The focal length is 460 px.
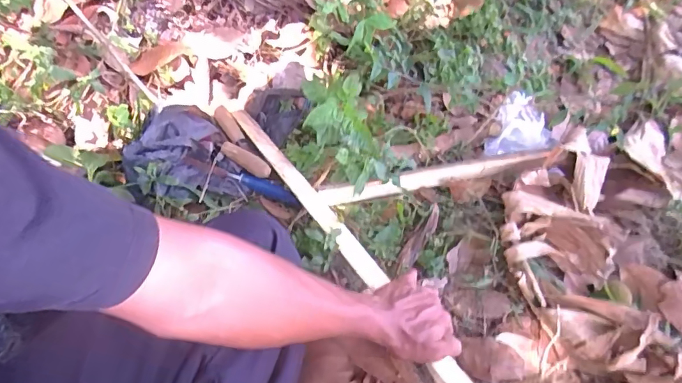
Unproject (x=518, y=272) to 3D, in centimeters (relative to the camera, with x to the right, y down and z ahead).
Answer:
(25.2, 11.4, 64.8)

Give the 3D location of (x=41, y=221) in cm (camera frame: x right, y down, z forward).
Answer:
(-16.1, 1.6, 24.5)

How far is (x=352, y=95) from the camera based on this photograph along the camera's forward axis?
56.3 cm

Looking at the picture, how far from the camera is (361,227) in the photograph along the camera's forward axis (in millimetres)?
722

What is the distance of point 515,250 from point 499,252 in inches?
1.35

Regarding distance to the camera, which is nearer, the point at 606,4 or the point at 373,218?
the point at 373,218

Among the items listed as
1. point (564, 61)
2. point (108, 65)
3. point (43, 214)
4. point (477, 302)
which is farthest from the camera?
point (564, 61)

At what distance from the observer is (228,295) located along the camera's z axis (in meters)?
0.34

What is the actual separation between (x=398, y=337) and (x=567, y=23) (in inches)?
36.91

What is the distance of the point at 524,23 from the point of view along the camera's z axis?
1059mm

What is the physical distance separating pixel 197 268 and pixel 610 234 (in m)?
0.60

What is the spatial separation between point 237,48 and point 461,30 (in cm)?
48.9

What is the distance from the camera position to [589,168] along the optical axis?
2.406 feet

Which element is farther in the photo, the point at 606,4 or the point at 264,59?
the point at 606,4

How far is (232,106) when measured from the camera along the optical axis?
2.688 feet

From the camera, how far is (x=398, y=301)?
1.744 ft

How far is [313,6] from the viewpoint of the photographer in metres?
0.96

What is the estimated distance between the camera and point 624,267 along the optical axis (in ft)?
2.21

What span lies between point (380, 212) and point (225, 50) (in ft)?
1.45

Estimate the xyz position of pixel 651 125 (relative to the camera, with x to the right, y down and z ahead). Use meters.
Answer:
(0.578, -0.123, 0.851)

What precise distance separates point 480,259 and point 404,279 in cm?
17.9

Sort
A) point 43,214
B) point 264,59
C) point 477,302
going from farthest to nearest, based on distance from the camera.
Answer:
point 264,59
point 477,302
point 43,214
